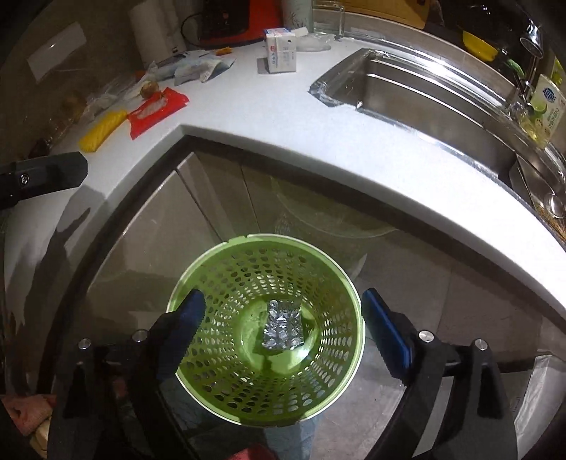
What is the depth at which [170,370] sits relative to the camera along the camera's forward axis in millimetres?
62

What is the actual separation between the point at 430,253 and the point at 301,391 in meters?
0.274

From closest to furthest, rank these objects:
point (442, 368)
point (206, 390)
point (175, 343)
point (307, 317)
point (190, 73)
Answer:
1. point (442, 368)
2. point (175, 343)
3. point (206, 390)
4. point (190, 73)
5. point (307, 317)

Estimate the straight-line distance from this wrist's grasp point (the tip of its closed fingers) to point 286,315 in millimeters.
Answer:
267

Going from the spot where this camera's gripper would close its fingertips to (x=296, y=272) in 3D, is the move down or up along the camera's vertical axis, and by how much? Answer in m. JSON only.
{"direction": "down", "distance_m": 0.032}

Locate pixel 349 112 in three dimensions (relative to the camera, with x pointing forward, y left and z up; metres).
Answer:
(0.198, -0.071, 0.127)

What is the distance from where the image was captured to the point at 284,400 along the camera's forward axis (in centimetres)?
26.1

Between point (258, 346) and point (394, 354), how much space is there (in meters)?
0.473

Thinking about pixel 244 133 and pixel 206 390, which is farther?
pixel 206 390

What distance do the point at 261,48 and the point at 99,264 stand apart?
517mm

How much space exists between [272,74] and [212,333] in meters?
0.457

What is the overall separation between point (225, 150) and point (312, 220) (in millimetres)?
136

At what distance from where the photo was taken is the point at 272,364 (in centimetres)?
44.5

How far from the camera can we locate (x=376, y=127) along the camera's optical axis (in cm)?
18.4

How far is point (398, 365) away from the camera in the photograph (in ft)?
0.202

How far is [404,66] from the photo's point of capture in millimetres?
357

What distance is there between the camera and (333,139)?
0.175 metres

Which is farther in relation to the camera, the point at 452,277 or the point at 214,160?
the point at 214,160

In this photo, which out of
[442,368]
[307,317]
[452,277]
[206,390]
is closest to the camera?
[442,368]

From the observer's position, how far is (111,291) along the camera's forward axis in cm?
21.3

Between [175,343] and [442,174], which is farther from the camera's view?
[442,174]

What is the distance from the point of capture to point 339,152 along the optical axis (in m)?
0.168

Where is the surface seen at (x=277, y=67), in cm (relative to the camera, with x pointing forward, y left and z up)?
(25.2, 0.7, 24.2)

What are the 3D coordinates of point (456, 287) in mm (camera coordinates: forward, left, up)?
(200, -216, -68)

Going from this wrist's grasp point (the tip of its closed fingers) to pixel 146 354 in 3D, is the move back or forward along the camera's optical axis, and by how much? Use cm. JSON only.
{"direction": "back", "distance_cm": 7.3}

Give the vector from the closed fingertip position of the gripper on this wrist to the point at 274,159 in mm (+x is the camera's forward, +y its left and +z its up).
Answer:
(61, 8, 103)

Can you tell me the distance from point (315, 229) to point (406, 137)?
0.166 m
